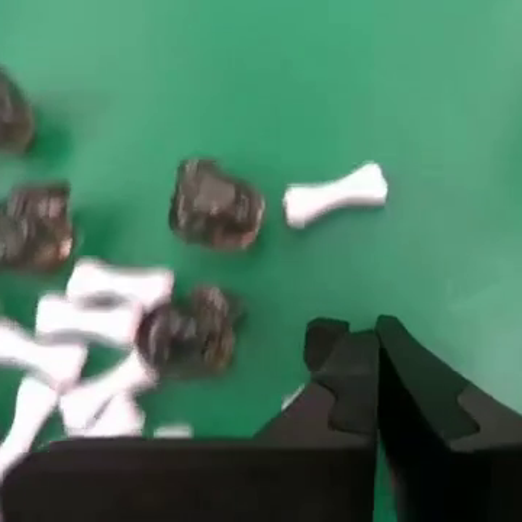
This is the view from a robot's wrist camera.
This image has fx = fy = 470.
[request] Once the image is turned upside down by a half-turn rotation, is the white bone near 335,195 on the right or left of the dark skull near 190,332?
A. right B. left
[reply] B.
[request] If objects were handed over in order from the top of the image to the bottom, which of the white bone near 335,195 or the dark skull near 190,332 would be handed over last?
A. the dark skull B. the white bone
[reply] A.
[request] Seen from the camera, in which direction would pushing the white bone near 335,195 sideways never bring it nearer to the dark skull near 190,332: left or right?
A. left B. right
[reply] B.
